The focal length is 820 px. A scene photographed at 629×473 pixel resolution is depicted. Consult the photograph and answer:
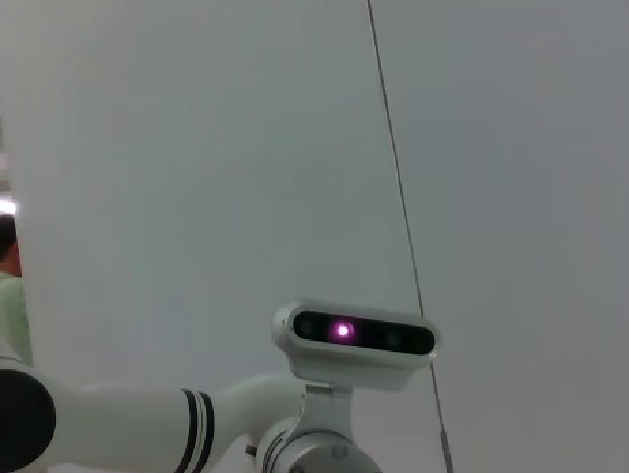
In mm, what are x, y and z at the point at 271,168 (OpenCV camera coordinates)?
(-44, -70, 842)

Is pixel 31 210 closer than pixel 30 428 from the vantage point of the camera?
No

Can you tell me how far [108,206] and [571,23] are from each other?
0.50 metres

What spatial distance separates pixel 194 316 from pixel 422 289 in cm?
22.9

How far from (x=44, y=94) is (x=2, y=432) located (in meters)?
0.48

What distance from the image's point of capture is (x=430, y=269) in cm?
82.2

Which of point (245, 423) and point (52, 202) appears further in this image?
point (52, 202)

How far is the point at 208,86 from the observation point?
33.71 inches

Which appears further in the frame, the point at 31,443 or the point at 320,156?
the point at 320,156

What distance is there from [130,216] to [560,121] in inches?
17.41

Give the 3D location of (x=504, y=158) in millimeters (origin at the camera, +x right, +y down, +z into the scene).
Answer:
(190, -78, 835)

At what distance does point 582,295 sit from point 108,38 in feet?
1.79

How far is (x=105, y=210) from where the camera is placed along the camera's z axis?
83.8cm

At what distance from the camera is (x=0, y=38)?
86.7cm

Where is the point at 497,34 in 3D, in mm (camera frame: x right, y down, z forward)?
(185, -205, 852)

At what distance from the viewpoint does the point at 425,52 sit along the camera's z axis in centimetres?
85.5

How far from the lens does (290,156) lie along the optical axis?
2.767 feet

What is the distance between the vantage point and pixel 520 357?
0.81m

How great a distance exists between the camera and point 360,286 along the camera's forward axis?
820 millimetres

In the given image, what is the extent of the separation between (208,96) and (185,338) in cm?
25.1

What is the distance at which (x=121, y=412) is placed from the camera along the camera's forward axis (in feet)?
1.68
